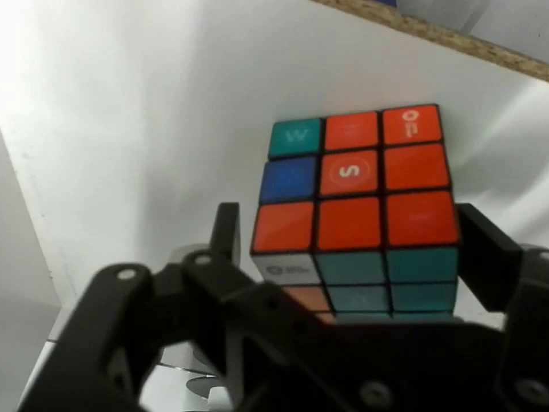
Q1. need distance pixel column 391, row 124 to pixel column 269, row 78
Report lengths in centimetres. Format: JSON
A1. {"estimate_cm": 4.8}

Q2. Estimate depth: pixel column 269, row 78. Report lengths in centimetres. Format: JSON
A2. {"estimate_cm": 15.8}

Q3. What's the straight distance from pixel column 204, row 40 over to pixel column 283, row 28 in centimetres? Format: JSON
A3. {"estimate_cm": 2.9}

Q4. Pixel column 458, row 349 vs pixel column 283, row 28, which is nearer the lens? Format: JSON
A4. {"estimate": "pixel column 458, row 349"}

